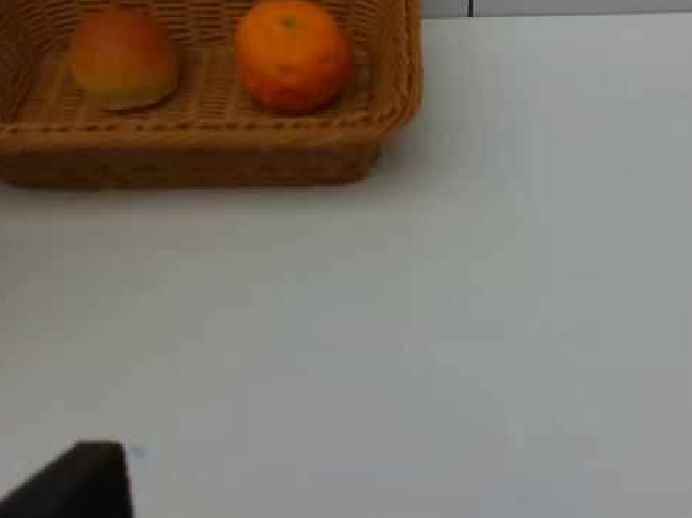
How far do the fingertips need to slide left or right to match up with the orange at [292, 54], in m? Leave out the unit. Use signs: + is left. 0.075
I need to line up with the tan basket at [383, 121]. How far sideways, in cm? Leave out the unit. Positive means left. 1.8
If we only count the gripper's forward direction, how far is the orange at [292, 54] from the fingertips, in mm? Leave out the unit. 443
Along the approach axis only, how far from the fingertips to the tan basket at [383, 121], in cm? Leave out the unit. 37.4
